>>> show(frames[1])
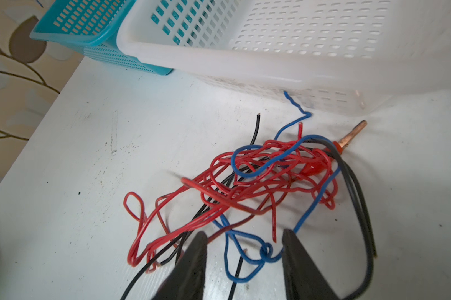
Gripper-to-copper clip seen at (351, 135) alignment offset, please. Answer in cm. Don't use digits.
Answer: right: nine centimetres, up: two centimetres
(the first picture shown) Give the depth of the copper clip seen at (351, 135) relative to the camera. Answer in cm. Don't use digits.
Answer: fifteen centimetres
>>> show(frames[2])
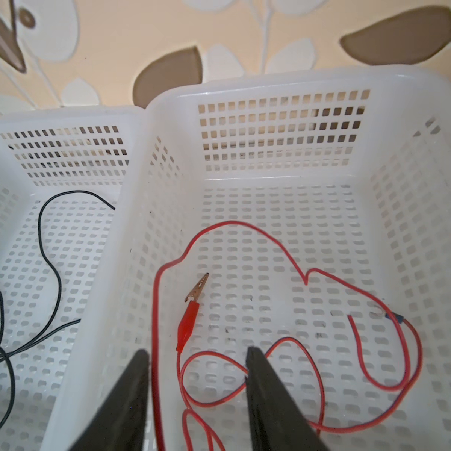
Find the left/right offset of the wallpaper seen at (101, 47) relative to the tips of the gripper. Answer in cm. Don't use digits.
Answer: left: ten centimetres
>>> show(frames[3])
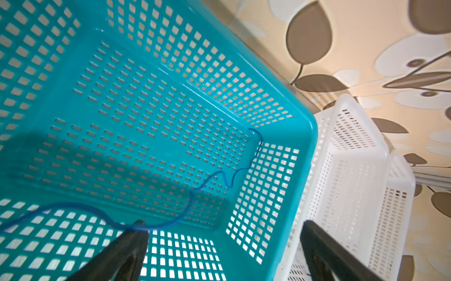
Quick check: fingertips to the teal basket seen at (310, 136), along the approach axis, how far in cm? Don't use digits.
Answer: fifteen centimetres
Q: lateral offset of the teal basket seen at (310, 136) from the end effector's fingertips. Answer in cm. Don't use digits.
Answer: right: thirteen centimetres
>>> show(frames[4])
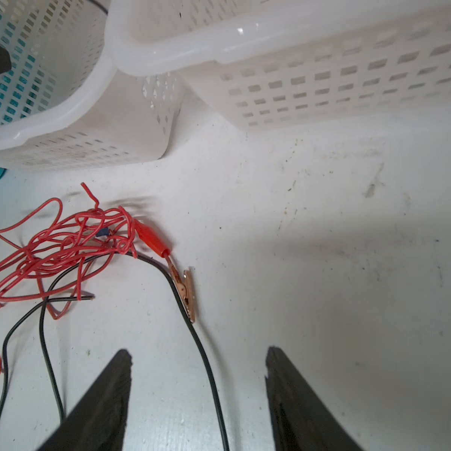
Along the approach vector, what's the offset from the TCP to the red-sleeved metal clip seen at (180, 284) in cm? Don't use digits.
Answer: eight centimetres
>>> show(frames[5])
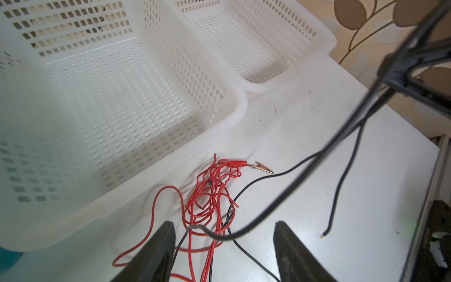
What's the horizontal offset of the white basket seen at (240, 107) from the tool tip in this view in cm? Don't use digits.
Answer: right: two centimetres
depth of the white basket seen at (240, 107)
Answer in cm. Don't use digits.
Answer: twenty centimetres
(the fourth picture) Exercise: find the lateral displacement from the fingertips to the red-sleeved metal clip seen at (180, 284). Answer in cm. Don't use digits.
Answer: left: one centimetre
